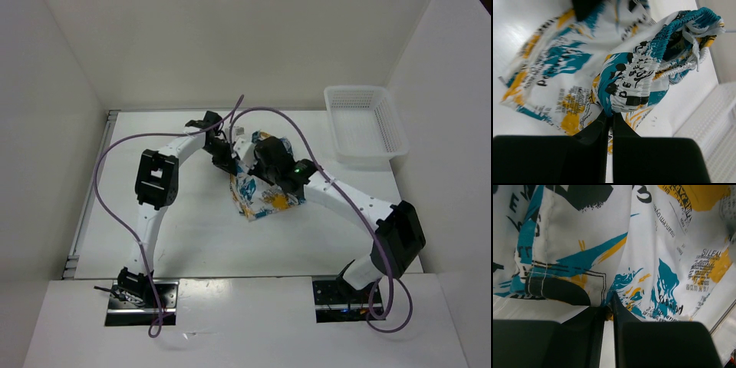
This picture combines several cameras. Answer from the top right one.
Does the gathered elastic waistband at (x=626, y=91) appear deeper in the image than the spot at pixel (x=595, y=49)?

No.

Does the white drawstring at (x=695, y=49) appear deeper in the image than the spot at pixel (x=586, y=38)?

No.

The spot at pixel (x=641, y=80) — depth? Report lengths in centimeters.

11.3 cm.

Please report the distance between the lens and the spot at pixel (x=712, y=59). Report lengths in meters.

0.498 m.

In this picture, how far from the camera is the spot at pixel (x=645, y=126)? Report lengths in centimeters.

39.2 cm.

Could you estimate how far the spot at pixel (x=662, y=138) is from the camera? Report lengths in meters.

0.034 m.

